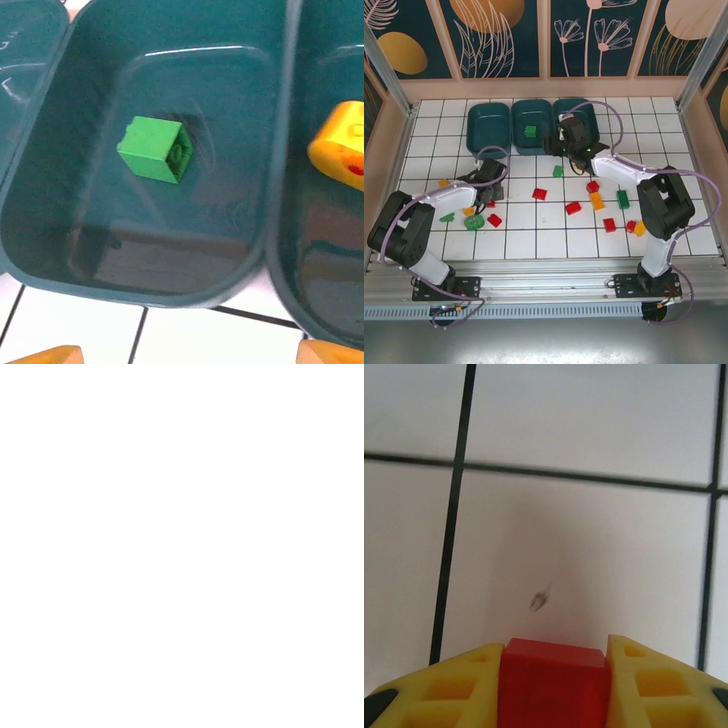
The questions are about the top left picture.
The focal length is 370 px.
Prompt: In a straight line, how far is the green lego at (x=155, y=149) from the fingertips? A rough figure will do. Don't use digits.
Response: Eighteen centimetres

